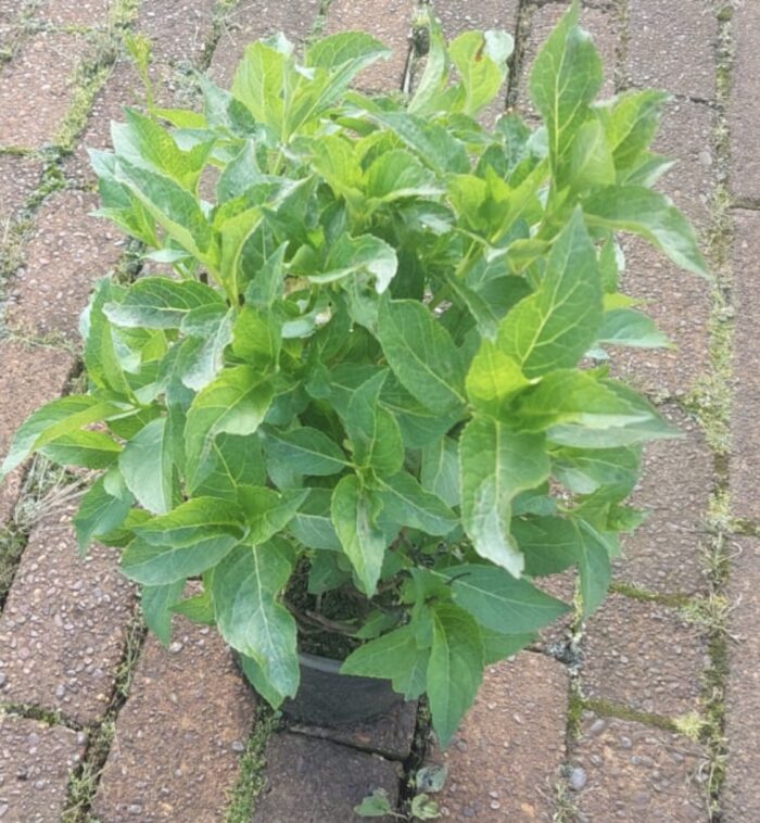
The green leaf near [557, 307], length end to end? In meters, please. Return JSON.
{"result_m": 0.11}
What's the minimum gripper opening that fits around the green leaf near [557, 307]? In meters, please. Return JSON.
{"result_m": 0.05}
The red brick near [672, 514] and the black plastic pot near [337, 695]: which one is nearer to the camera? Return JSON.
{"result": "black plastic pot"}
